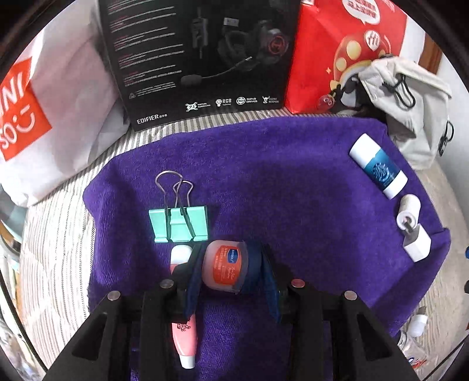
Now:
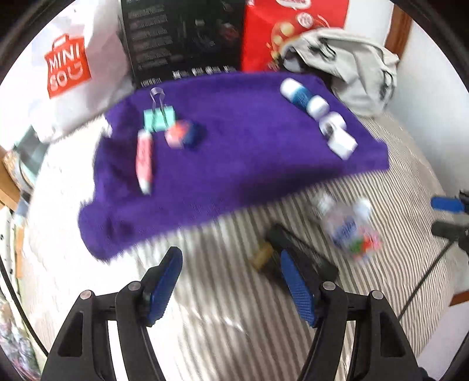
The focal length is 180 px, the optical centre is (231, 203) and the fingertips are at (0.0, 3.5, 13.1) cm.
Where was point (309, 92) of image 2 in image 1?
[390, 161]
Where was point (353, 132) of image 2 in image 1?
[423, 217]
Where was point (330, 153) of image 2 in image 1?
[404, 258]
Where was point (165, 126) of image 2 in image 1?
[190, 236]
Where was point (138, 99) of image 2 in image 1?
[134, 169]
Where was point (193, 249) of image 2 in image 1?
out of view
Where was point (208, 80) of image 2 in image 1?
[253, 132]
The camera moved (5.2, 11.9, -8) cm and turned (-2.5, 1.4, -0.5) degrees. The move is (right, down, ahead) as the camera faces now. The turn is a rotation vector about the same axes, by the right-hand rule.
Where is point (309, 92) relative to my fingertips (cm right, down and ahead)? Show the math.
In image 1: (390, 161)
Lens distortion: too large to triangulate
Estimated depth ~ 21.9 cm
Right of the camera ~ 11.9 cm
Down from the camera ~ -17.0 cm
From the fingertips = (right, down, depth) - fingertips = (11.9, -17.0, 21.9) - (0.0, 3.5, 13.1) = (11.9, -20.5, 8.8) cm
Between the fingers? no
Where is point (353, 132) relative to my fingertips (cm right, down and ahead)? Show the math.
In image 1: (423, 217)
Lens distortion: too large to triangulate
Estimated depth ~ 21.1 cm
Right of the camera ~ 18.3 cm
Down from the camera ~ -10.7 cm
From the fingertips = (right, down, depth) - fingertips = (18.3, -10.7, 21.1) - (0.0, 3.5, 13.1) = (18.3, -14.2, 8.0) cm
Between the fingers? no
